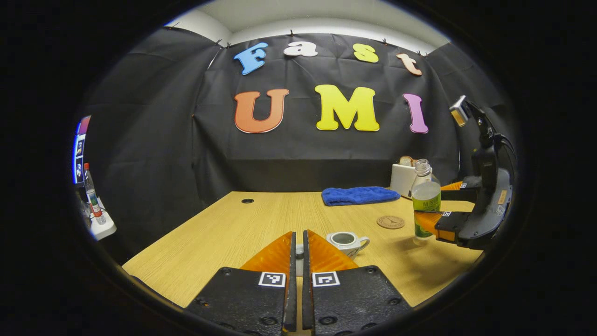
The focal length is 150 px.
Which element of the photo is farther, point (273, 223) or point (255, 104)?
point (255, 104)

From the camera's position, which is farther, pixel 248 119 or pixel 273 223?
pixel 248 119

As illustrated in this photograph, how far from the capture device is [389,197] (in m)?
0.511

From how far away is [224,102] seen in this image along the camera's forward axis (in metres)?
0.687

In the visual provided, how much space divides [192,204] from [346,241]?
810mm

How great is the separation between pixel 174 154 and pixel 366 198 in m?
0.925

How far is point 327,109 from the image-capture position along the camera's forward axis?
67.4 centimetres

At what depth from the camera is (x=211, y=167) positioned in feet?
2.377

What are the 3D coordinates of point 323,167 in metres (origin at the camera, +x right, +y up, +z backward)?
(0.124, 0.023, -0.696)

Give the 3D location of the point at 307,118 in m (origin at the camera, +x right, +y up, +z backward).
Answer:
(0.048, 0.293, -0.686)

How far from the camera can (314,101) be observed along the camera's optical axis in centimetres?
67.6

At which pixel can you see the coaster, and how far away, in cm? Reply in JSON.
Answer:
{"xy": [390, 222], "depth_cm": 34.4}

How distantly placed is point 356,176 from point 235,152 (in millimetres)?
622

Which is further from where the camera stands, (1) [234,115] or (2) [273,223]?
(1) [234,115]

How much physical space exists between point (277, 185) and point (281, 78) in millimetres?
667

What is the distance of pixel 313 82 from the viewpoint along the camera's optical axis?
66.3 centimetres

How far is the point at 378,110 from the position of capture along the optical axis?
650 mm

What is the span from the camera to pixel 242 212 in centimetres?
47.4
